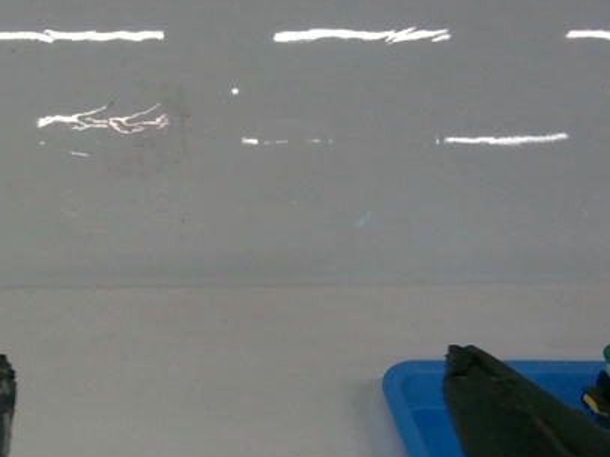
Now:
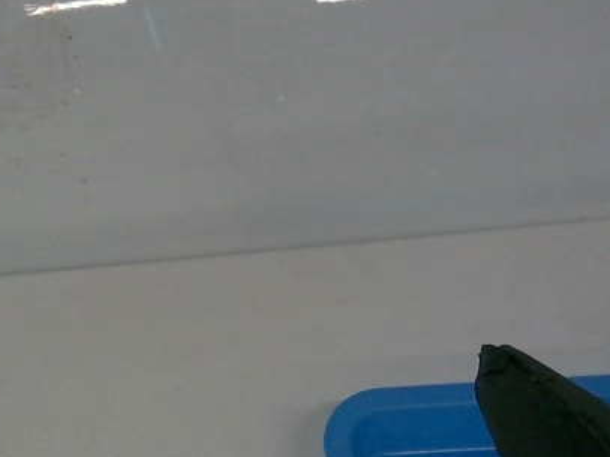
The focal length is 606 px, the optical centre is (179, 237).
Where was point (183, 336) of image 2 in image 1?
[261, 334]
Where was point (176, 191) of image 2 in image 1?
[249, 235]
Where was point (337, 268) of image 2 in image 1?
[371, 300]
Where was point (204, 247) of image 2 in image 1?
[266, 282]
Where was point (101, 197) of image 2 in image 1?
[192, 235]
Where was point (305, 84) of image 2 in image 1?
[351, 165]
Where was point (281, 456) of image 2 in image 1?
[345, 407]
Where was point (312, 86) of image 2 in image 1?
[357, 166]
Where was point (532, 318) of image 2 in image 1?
[516, 337]
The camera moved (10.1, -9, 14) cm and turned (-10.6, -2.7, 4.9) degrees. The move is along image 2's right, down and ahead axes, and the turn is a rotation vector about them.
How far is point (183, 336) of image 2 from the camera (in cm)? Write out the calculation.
Match in image 1: (261, 334)
Lens distortion: small
Without the rotation = (261, 334) rotated by (10.6, 2.7, -4.9) degrees = (292, 213)
Parallax in y = 213 - 336 = -123 px
Pixels from centre = 213 - 237 = -24 px
Depth = (focal length * move down - pixels from centre * move ahead) / parallax = (606 * (-9) - (-24) * 14) / (-123) = (-5454 - (-336)) / (-123) = -5118 / (-123) = 41.6 cm
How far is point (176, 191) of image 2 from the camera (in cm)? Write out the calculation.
Match in image 1: (249, 235)
Lens distortion: small
Without the rotation = (249, 235) rotated by (10.6, 2.7, -4.9) degrees = (274, 114)
Parallax in x = 274 - 176 = 98 px
Pixels from centre = 274 - 179 = 95 px
Depth = (focal length * move right - pixels from centre * move ahead) / parallax = (606 * 10.1 - 95 * 14) / 98 = (6120.6 - 1330) / 98 = 4790.6 / 98 = 48.9 cm
